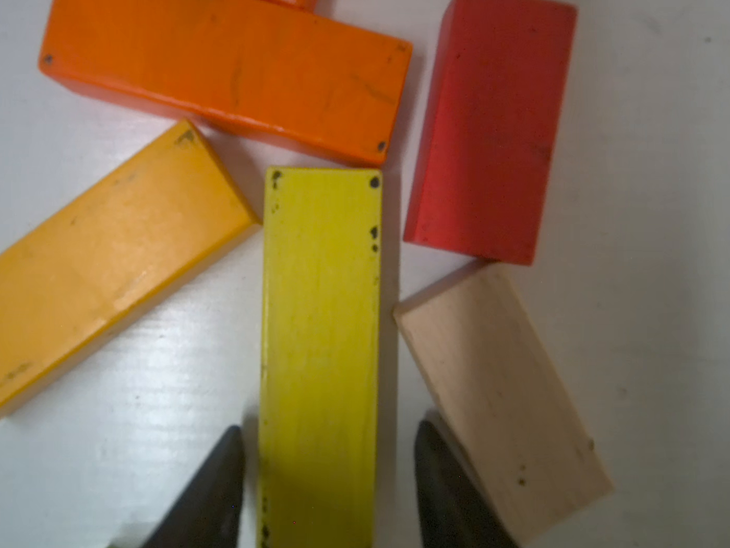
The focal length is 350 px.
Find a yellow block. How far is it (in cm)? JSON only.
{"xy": [321, 319], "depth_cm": 8.4}
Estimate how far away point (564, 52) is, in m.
0.086
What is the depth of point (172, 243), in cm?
8.8
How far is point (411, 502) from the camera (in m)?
0.079
